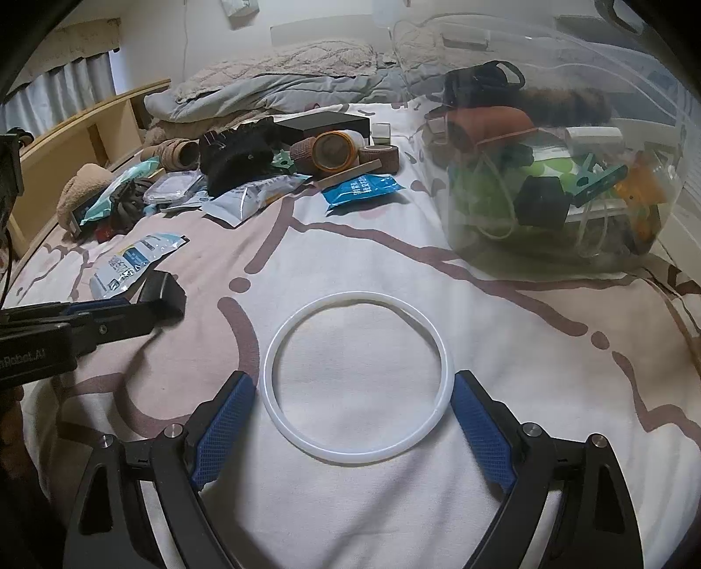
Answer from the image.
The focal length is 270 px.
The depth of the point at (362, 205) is 195 mm.
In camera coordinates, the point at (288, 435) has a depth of 89 mm.
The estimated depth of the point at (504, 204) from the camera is 129 mm.
